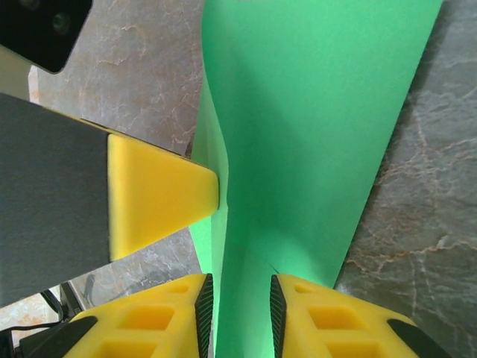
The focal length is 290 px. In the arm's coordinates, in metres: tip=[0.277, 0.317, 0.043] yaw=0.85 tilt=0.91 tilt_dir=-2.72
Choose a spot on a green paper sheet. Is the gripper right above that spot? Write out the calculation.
Green paper sheet: pixel (307, 77)
Where the gripper would land: (291, 265)
Gap right in the image ≈ 0.006 m
Gap up in the image ≈ 0.068 m
Image right, in the arm's axes = (cos(yaw), sin(yaw)) = (cos(0.85), sin(0.85)) = (0.660, 0.751)
Image up, in the arm's axes = (-sin(yaw), cos(yaw)) = (-0.751, 0.660)
Move = gap right × image right + gap up × image up = 0.006 × (0.660, 0.751) + 0.068 × (-0.751, 0.660) = (-0.047, 0.049) m
New position = tip + move = (0.277, 0.317) + (-0.047, 0.049) = (0.230, 0.366) m
Length of the move = √((-0.047)² + 0.049²) = 0.068 m
Lined up (within 0.02 m)? 0.068 ≥ 0.02, so no
